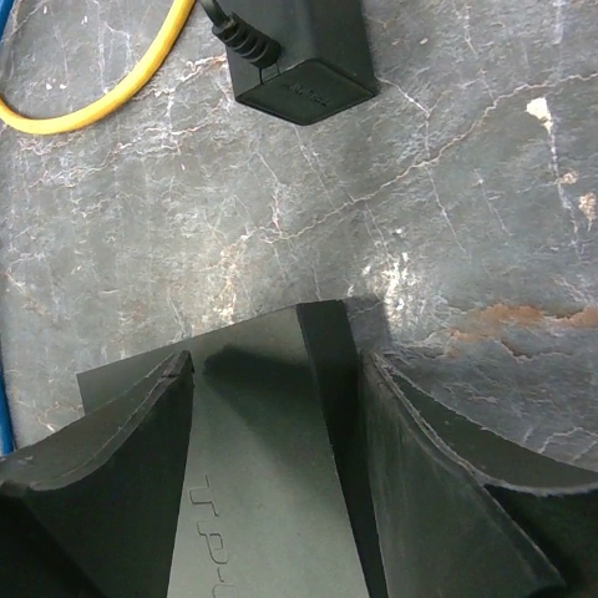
the black power adapter at (x=295, y=40) distance from lens = 4.8 inches
sideways move to the black power adapter at (x=295, y=40) = right 0.2 inches
